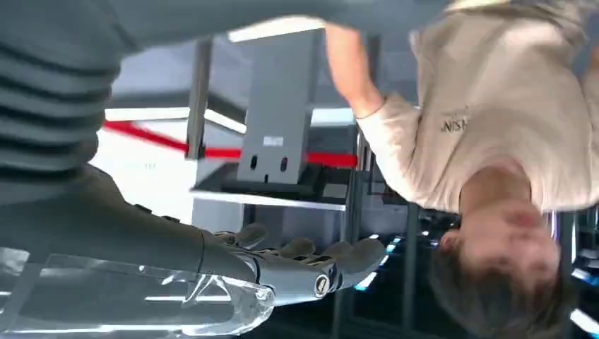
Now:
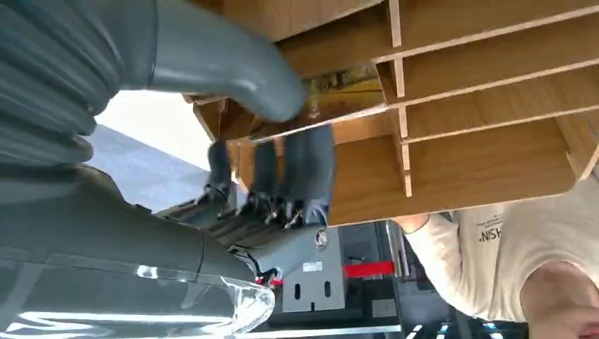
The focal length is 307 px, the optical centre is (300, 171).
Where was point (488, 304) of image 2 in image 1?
[430, 192]
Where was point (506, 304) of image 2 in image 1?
[446, 194]
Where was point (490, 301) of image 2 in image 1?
[433, 189]
